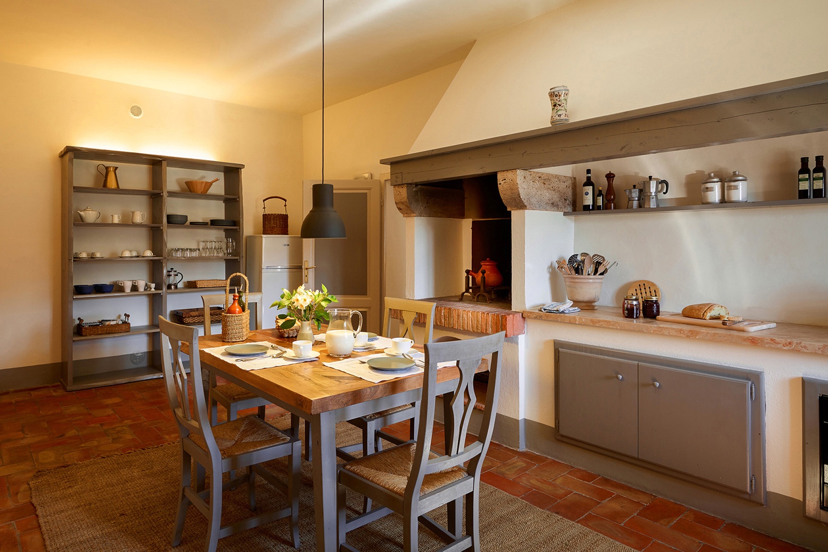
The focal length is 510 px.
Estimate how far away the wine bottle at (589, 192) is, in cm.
340.6
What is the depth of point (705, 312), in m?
2.732
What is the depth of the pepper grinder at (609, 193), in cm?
331.4
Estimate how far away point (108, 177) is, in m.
4.859
